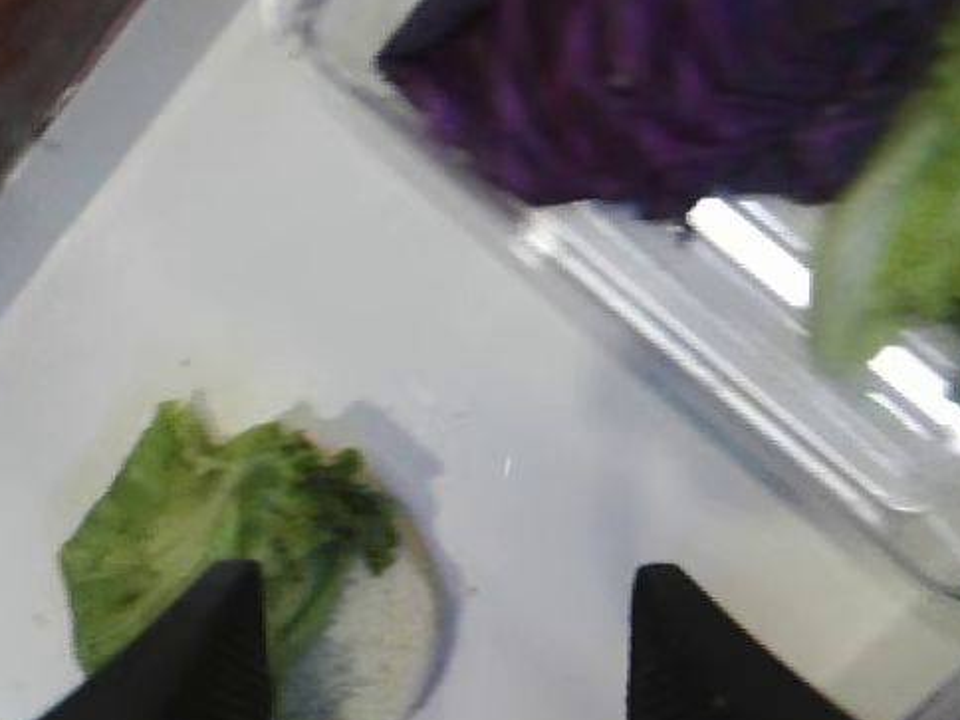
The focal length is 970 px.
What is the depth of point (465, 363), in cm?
25.5
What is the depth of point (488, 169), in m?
0.237
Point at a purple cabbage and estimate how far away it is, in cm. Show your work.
Position in the image: (657, 68)
Endpoints: (383, 71), (923, 71)
Apparent size = 923 − 383 = 540 px
True size ≈ 12.1 cm
Depth = focal length × true size / apparent size = 970 × 12.1 / 540 = 21.7 cm
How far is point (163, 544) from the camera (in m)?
0.247
